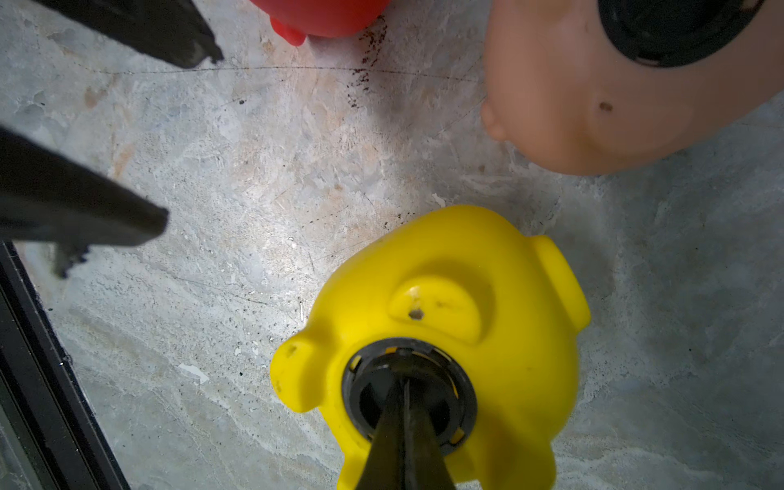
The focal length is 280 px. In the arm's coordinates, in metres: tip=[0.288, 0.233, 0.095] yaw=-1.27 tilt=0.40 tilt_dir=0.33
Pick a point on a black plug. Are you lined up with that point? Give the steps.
Black plug: at (361, 395)
Where the gripper would land: (401, 313)
Gap right in the image ≈ -0.013 m
Gap up in the image ≈ 0.003 m
Image right, in the arm's axes = (cos(yaw), sin(yaw)) = (cos(-1.27), sin(-1.27)) = (0.296, -0.955)
Image up, in the arm's axes = (-sin(yaw), cos(yaw)) = (0.955, 0.296)
Move = gap right × image right + gap up × image up = -0.013 × (0.296, -0.955) + 0.003 × (0.955, 0.296) = (-0.001, 0.013) m
Goal = tip + move = (0.288, 0.233) + (-0.001, 0.013) = (0.287, 0.246) m
Distance to move = √((-0.001)² + 0.013²) = 0.013 m
Lined up (within 0.02 m)? 0.013 < 0.02, so yes
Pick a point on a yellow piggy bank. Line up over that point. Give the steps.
Yellow piggy bank: at (521, 338)
Where the gripper would land: (401, 313)
Gap right in the image ≈ 0.038 m
Gap up in the image ≈ 0.024 m (measured parallel to the ground, though from here the point appears below the landing spot)
Image right, in the arm's axes = (cos(yaw), sin(yaw)) = (cos(-1.27), sin(-1.27)) = (0.296, -0.955)
Image up, in the arm's axes = (-sin(yaw), cos(yaw)) = (0.955, 0.296)
Move = gap right × image right + gap up × image up = 0.038 × (0.296, -0.955) + 0.024 × (0.955, 0.296) = (0.034, -0.029) m
Goal = tip + move = (0.288, 0.233) + (0.034, -0.029) = (0.322, 0.204) m
Distance to move = √(0.034² + (-0.029)²) = 0.045 m
Already lined up (within 0.02 m)? 0.045 ≥ 0.02, so no
